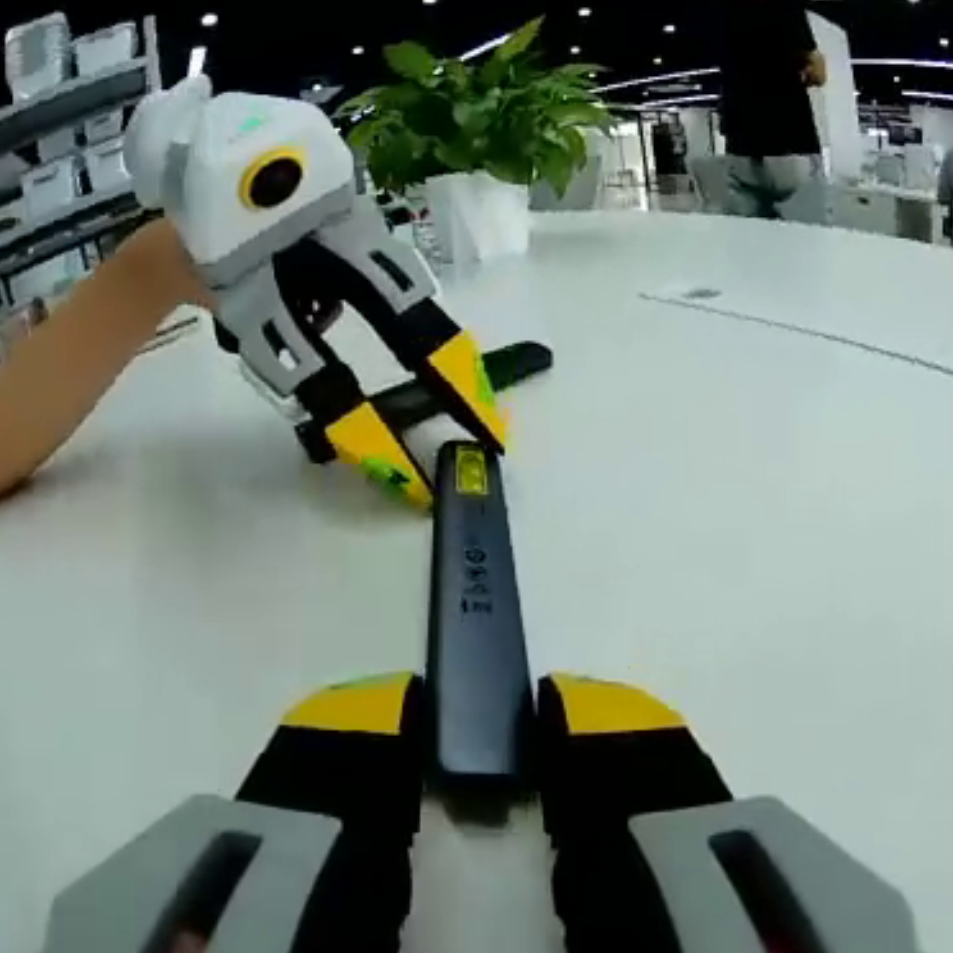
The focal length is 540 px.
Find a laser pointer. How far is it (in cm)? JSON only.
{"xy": [472, 577], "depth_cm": 14.4}
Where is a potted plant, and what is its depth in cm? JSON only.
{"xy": [488, 129], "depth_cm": 58.2}
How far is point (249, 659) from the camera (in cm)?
14.8
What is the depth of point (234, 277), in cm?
20.5
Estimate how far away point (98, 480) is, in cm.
29.5
